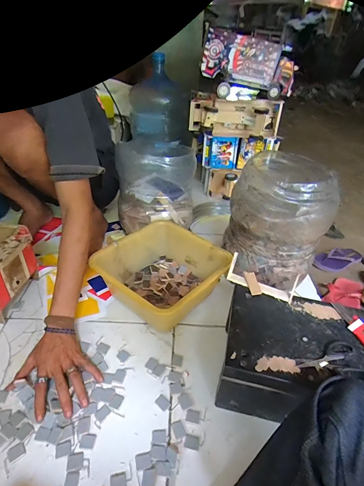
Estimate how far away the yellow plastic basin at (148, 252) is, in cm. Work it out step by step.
Endpoints: (103, 248), (187, 316)
Physical size ≈ 27.7 cm
Size in the image = sqrt((187 - 103)^2 + (316 - 248)^2) = 108 px
Focal length ≈ 290 px
Depth = focal length * physical size / size in the image = 290 * 27.7 / 108 = 74.4 cm
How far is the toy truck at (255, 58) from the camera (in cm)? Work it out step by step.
Endpoints: (200, 67), (298, 67)
Physical size ≈ 34.4 cm
Size in the image = 298 - 200 = 98 px
Depth = focal length * physical size / size in the image = 290 * 34.4 / 98 = 101.8 cm
